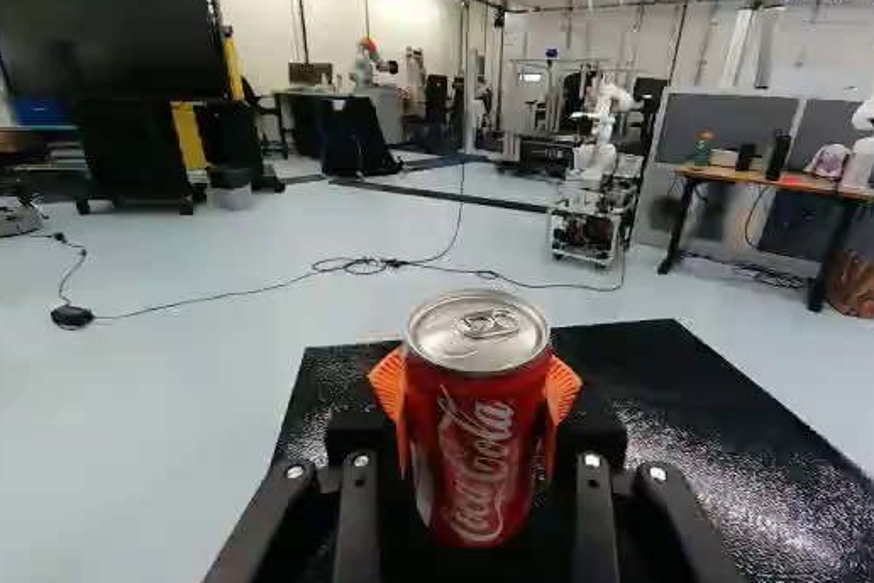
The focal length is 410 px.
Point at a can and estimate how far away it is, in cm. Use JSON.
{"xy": [481, 478], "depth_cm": 16.3}
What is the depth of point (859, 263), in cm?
237.2
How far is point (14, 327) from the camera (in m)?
1.855
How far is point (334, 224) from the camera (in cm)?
353.7
